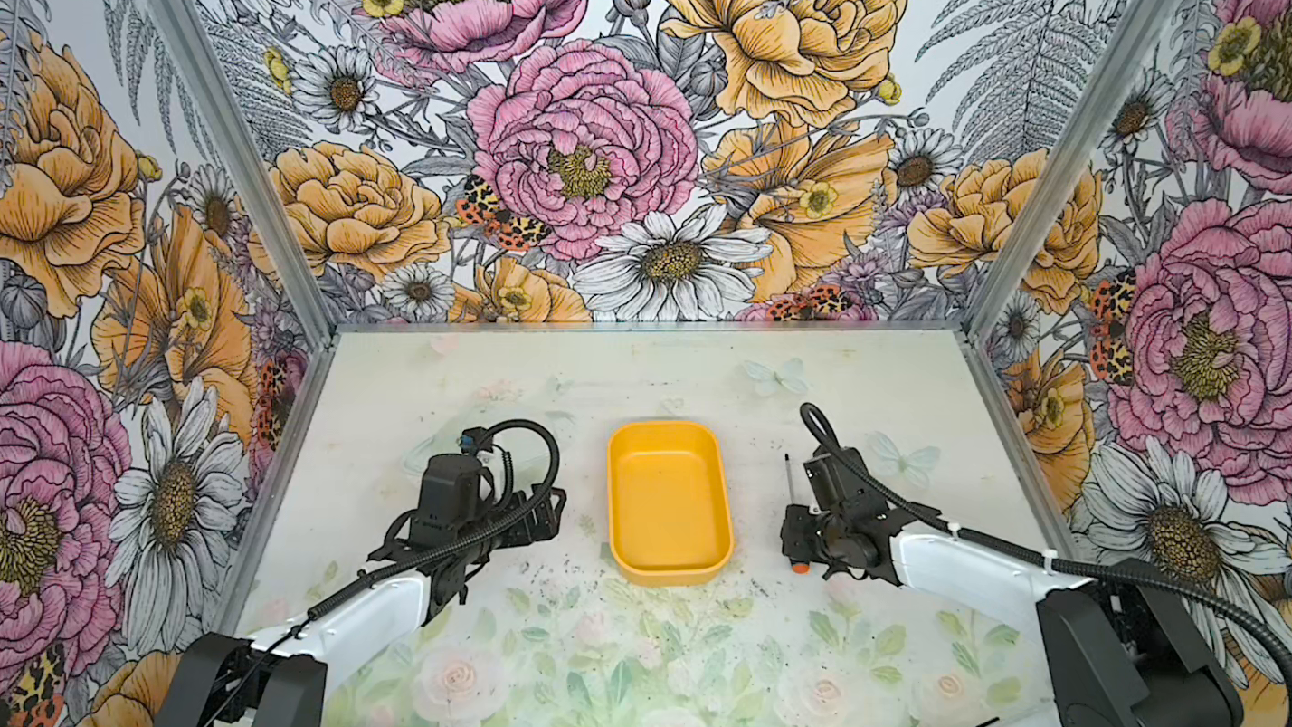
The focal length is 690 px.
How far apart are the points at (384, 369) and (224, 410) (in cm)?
26.8
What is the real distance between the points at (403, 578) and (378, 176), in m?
0.685
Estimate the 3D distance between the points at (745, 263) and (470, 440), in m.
0.607
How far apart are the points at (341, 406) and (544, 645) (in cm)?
53.0
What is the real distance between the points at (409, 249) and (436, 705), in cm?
71.3
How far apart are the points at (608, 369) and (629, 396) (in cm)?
7.2
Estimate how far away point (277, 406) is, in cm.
113.5
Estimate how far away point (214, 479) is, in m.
0.955
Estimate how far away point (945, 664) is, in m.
0.867
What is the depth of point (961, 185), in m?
1.067
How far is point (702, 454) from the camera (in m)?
1.049
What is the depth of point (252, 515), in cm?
105.1
